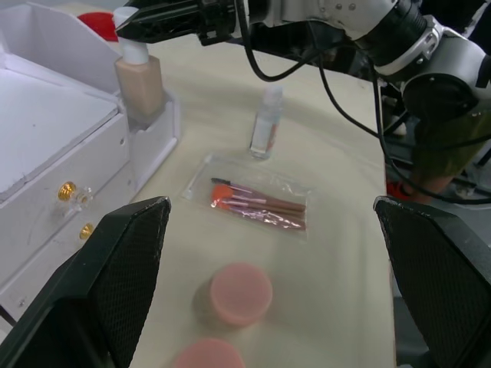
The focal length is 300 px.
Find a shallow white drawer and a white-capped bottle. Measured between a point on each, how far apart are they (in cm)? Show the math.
Shallow white drawer: pixel (18, 294), depth ≈ 19.5 cm
White-capped bottle: pixel (268, 116), depth ≈ 37.9 cm
Offset in the image plane ≈ 23.8 cm
Depth offset = 37.9 - 19.5 = 18.4 cm
Straight-line distance = √(offset in the image plane² + depth offset²) = √(23.8² + 18.4²) = 30.1 cm
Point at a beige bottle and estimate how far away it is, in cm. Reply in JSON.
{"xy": [139, 72], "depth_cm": 29.6}
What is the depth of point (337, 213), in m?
0.368
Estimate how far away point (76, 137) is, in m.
0.225
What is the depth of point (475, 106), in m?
0.283
